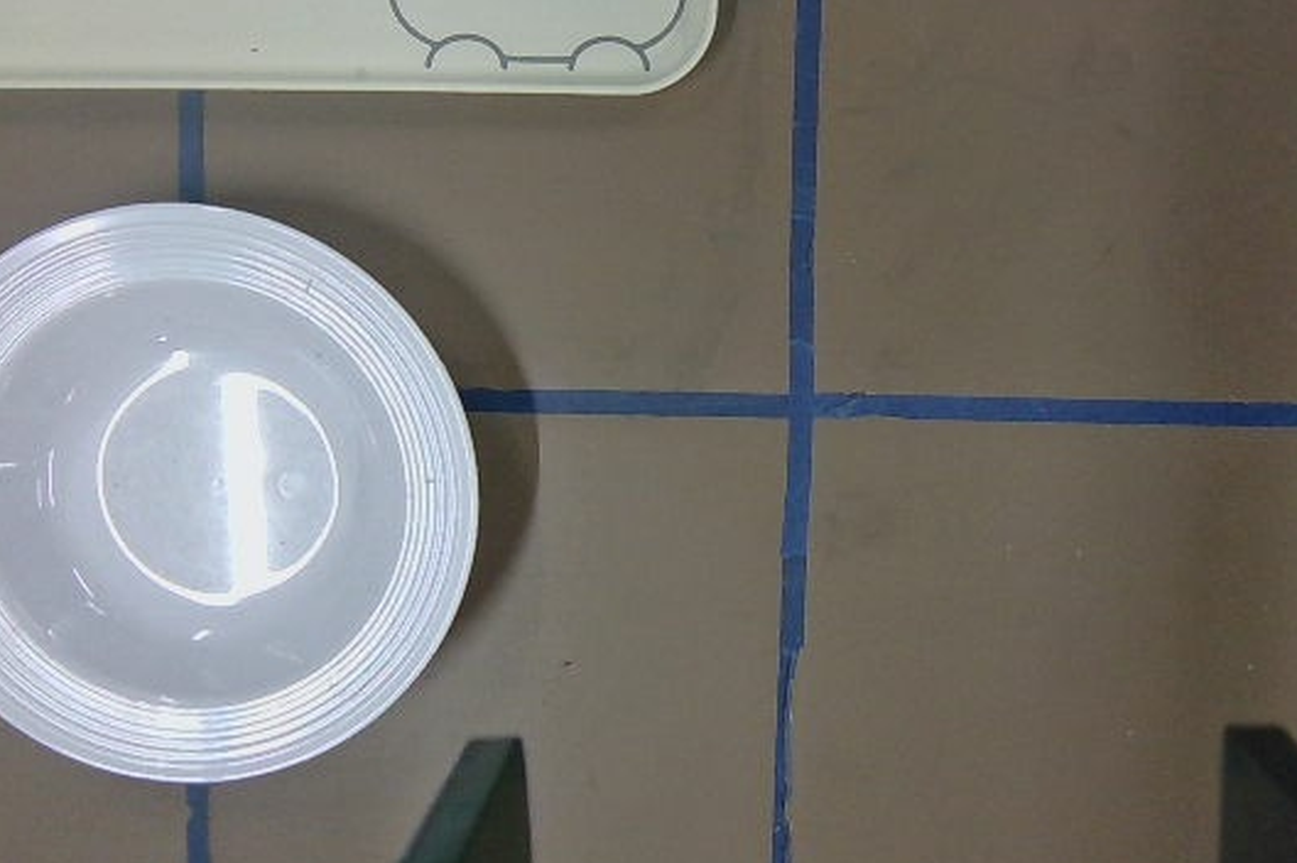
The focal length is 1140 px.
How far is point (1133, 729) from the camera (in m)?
0.487
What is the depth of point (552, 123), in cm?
45.6
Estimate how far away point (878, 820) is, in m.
0.487
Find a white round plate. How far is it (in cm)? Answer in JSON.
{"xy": [234, 469], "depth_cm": 45.9}
